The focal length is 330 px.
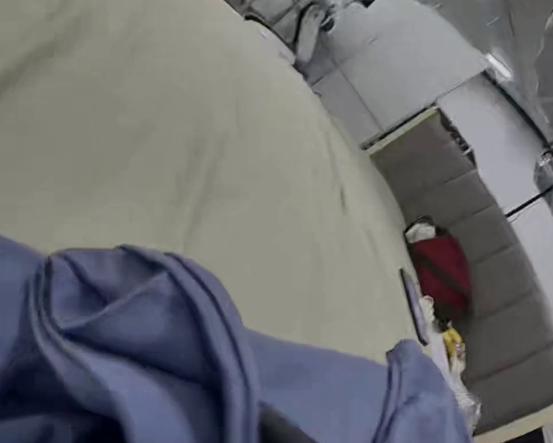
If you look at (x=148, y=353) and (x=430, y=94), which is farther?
(x=430, y=94)

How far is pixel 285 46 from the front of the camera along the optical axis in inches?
92.36

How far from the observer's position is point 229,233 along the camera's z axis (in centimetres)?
19.7

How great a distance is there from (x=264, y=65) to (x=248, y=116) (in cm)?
33.4

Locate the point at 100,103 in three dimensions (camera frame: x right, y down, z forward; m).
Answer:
(-0.093, -0.067, 0.155)

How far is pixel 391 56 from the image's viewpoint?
9.438 feet

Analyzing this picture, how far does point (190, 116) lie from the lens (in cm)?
23.5

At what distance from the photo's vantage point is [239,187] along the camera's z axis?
0.784 ft

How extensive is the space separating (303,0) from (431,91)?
130.8 cm

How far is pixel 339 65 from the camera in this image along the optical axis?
10.568 feet

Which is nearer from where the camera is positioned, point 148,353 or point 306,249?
point 148,353

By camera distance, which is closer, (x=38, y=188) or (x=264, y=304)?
(x=38, y=188)

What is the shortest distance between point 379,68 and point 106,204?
3.364 m

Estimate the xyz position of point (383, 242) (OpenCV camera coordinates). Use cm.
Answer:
(22.2, 4.1, 66.0)

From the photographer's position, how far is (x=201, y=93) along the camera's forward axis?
0.275 m

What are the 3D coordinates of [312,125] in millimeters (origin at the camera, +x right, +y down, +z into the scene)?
(75, -190, 639)

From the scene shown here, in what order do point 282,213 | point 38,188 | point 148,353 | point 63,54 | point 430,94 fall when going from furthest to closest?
point 430,94, point 282,213, point 63,54, point 38,188, point 148,353

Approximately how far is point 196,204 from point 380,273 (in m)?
0.402

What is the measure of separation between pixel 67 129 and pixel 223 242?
0.105m

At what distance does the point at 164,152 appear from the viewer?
0.597ft

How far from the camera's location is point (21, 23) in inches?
5.04

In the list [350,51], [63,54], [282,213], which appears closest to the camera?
[63,54]

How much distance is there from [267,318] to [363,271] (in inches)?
10.47
